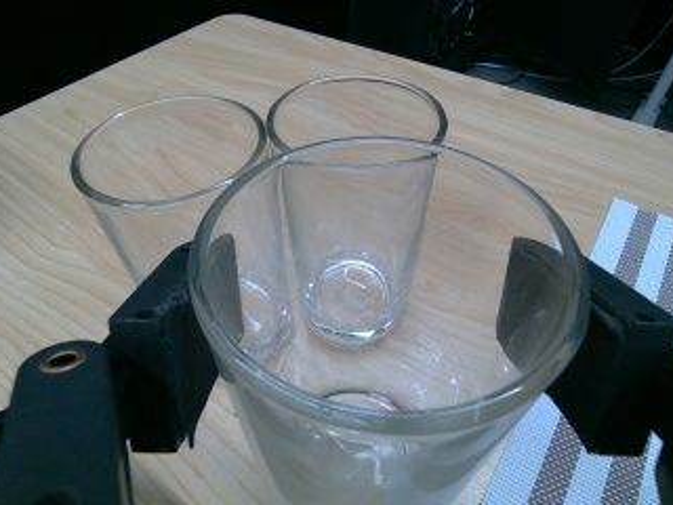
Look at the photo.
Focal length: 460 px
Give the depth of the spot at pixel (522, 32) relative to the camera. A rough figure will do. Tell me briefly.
1667 millimetres from the camera.
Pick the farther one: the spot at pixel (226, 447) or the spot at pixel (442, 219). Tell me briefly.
The spot at pixel (226, 447) lies farther out.
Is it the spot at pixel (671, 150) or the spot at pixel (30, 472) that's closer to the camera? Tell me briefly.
I'd say the spot at pixel (30, 472).
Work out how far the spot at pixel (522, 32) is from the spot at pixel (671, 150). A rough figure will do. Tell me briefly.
That's roughly 1588 millimetres.
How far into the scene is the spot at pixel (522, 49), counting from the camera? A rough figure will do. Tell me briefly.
Its depth is about 1722 millimetres.
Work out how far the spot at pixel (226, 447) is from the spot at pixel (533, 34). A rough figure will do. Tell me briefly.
Approximately 1827 millimetres.
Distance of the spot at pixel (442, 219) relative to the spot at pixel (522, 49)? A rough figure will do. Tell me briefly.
roughly 1910 millimetres
